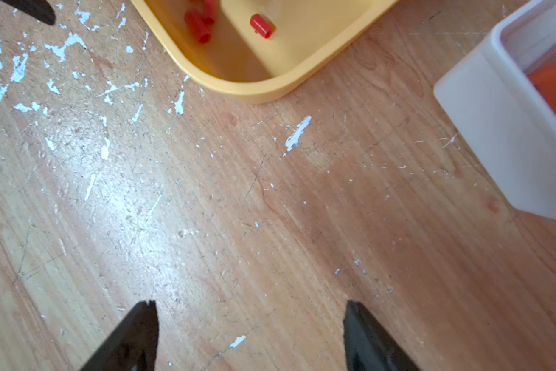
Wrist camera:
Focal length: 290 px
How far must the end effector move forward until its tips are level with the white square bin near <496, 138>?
~8.8 centimeters.

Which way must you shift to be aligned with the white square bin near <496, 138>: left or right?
Right.

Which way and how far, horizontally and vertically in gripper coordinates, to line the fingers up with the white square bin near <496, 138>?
Right by 13.5 centimeters; up by 2.5 centimeters.

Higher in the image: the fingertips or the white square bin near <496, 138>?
The white square bin near <496, 138>.

